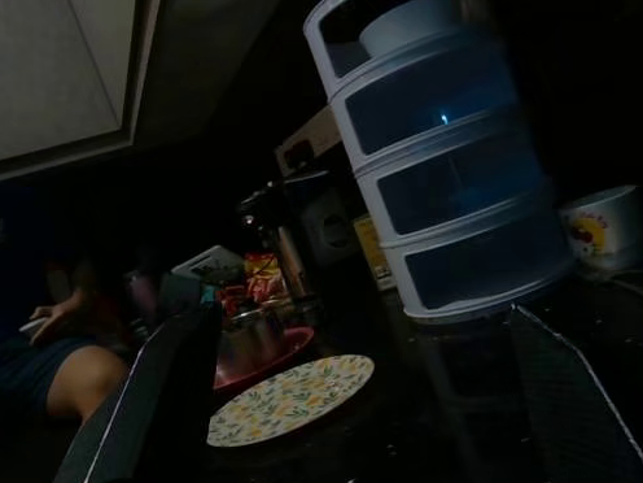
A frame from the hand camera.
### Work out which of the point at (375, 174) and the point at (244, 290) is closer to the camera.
the point at (375, 174)

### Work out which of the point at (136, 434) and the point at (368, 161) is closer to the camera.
the point at (136, 434)

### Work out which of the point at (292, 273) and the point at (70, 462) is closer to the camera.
the point at (70, 462)

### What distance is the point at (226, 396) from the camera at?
67.7 centimeters

